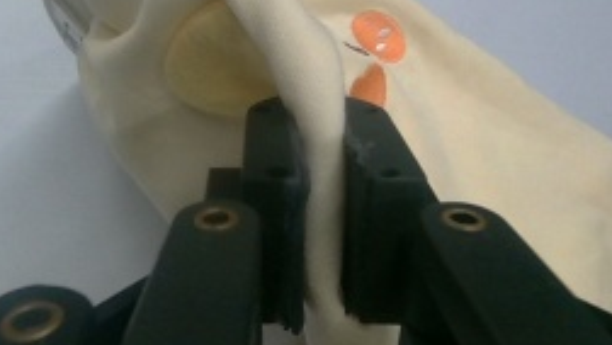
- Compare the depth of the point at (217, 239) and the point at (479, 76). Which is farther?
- The point at (479, 76)
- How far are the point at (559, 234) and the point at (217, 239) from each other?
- 226 mm
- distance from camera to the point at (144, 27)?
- 119 mm
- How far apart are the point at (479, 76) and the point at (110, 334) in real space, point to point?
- 253 mm
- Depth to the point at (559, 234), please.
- 257 mm
